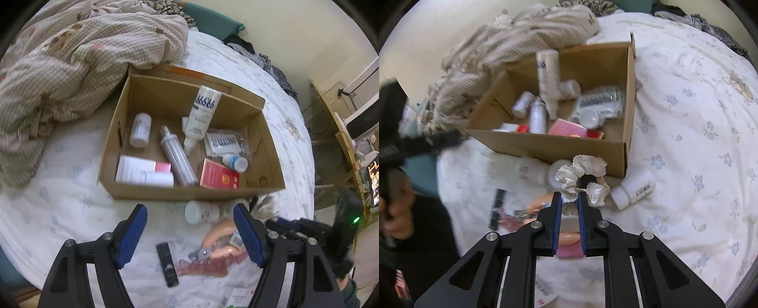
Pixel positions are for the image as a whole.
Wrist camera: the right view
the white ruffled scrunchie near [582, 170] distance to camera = 14.3 cm
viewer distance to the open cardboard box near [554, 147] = 16.2 cm
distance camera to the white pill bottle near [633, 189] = 15.9 cm
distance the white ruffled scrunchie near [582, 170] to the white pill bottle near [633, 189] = 7.0 cm
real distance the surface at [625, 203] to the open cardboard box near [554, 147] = 10.8 cm
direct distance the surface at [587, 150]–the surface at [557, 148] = 3.9 cm
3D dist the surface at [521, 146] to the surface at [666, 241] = 23.6 cm
